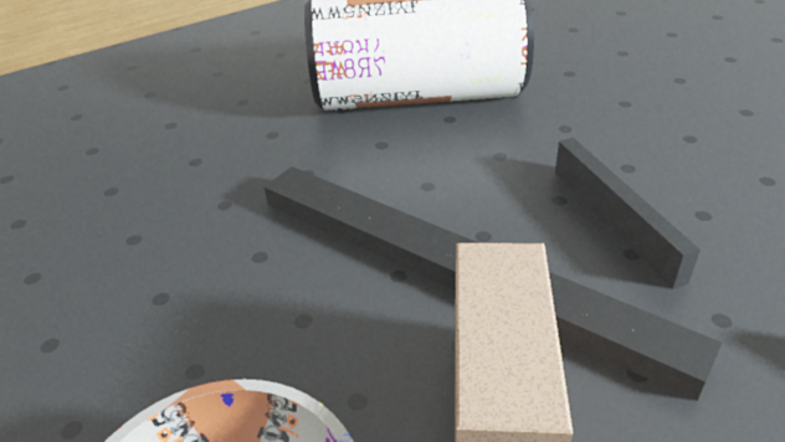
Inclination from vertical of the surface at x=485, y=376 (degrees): 90
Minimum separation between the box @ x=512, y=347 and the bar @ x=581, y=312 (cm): 0.6
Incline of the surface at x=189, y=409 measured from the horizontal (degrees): 74
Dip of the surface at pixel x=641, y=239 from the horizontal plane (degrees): 90
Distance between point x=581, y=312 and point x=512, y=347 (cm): 7.1
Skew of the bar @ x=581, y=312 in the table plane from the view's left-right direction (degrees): 35
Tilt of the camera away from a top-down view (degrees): 50
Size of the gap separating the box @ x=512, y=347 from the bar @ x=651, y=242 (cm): 6.6
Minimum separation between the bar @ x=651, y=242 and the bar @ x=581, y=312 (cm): 2.8
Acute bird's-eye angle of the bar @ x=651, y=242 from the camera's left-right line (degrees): 69
